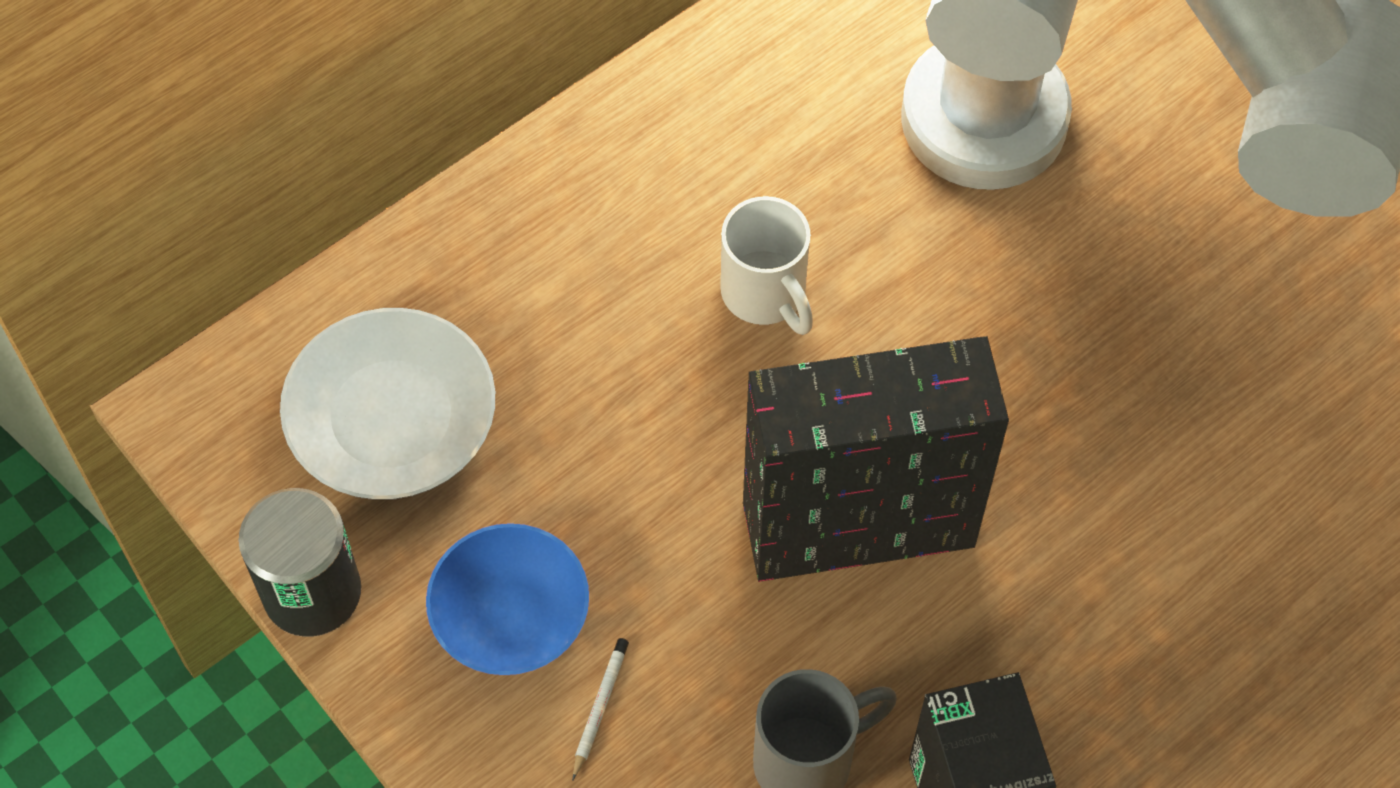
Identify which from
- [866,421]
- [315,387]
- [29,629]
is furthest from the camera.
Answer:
[29,629]

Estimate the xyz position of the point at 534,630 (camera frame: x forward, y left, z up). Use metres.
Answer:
(1.749, 0.122, -0.175)

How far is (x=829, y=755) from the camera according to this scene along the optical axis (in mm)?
1706

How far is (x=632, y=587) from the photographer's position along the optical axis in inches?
69.66

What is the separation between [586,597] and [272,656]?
1.010 metres

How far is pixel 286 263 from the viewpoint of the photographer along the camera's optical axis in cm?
212.9

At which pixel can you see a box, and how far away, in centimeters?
(871,457), 160.8 centimeters

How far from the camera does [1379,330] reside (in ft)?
6.140

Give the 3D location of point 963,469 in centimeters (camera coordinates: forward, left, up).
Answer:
(165.2, -18.4, -5.3)

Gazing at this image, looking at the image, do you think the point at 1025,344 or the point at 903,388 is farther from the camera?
the point at 1025,344

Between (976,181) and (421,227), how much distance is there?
45.1cm

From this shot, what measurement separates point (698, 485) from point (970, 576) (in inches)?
8.57

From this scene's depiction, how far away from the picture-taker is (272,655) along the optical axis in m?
2.649

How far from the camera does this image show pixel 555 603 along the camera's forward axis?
1757mm

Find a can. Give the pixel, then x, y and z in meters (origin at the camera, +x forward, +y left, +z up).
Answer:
(300,562), at (1.659, 0.280, -0.118)

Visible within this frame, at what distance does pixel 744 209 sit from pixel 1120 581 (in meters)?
0.404

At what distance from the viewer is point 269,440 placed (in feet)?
5.986

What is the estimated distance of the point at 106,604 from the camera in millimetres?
2676

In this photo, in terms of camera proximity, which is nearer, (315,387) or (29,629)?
(315,387)
